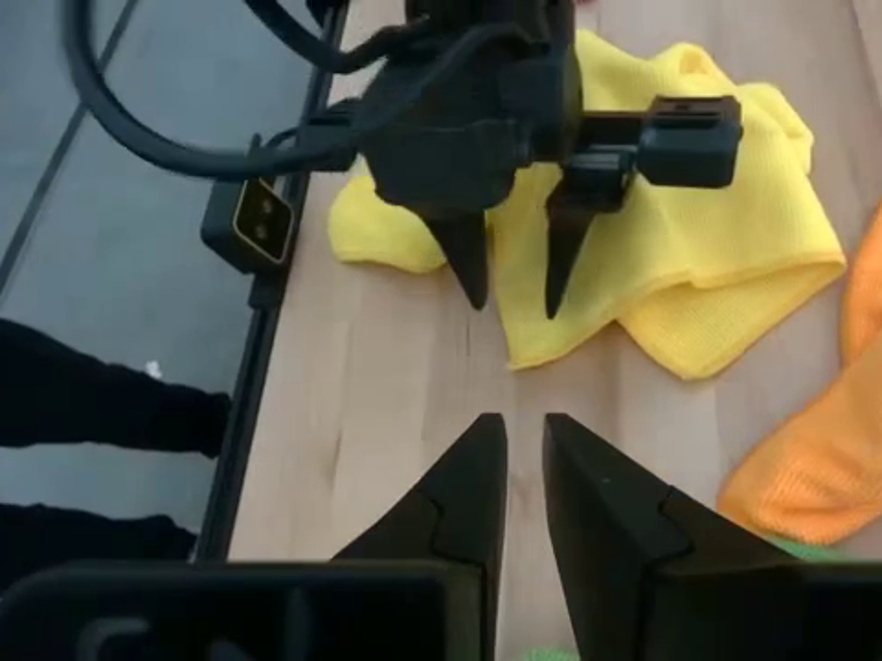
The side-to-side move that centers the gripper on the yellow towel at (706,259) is 9 cm to the right.
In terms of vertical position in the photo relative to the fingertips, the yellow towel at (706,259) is further up.
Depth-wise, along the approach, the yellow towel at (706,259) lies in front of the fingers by 17 cm.
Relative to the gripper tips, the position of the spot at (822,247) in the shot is higher.
